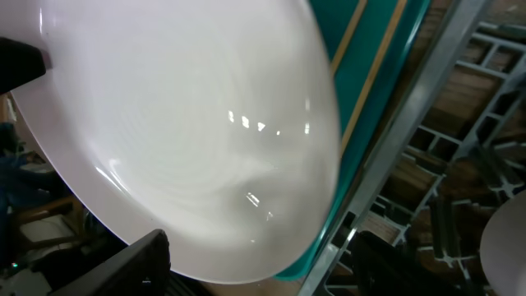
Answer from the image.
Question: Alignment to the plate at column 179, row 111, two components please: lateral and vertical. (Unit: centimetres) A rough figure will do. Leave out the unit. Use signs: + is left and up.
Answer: (4, 3)

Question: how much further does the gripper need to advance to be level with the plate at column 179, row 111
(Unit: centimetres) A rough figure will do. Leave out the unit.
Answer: 5

